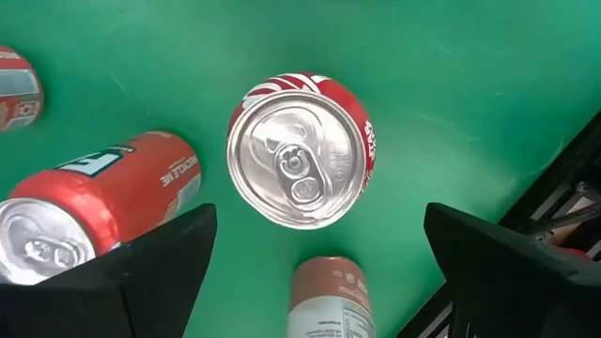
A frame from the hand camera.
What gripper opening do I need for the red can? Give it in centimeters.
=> 5.8 cm.
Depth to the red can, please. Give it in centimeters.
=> 11.3 cm.
